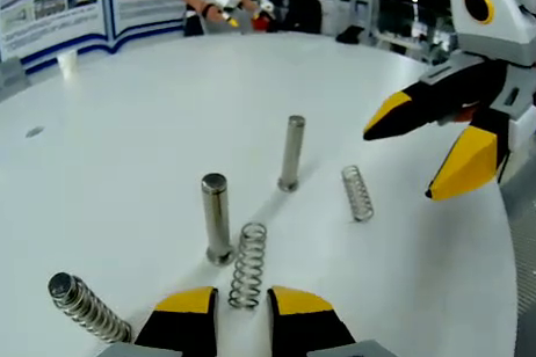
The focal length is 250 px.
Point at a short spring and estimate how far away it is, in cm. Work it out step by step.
Position in the image: (251, 249)
Edge pixels: (234, 263), (263, 268)
Size in the image = sqrt((263 - 234)**2 + (268 - 263)**2) = 29 px
Real size ~ 1.7 cm
Distance = focal length * real size / size in the image = 250 * 1.7 / 29 = 14.7 cm
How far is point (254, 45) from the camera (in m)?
0.79
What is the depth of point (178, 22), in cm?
216.4
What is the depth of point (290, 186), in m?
0.19
